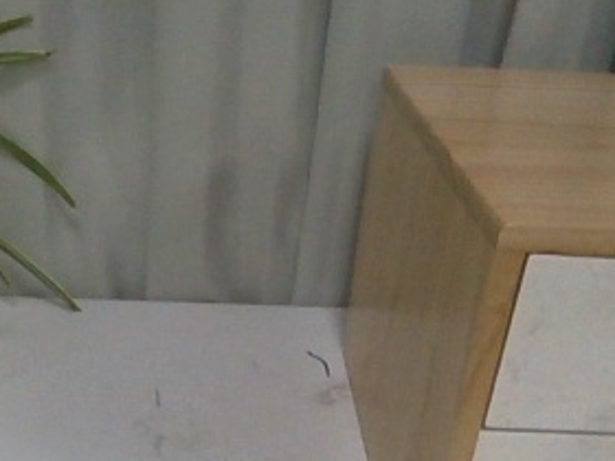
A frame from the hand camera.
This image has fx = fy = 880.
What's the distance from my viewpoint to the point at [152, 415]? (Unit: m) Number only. 0.551
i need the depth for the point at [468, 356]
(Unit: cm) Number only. 36.3
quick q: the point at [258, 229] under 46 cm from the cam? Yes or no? No.
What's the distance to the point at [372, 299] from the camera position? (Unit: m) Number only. 0.559
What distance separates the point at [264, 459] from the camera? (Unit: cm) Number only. 52.2
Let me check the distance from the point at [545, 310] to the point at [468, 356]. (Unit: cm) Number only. 3.4
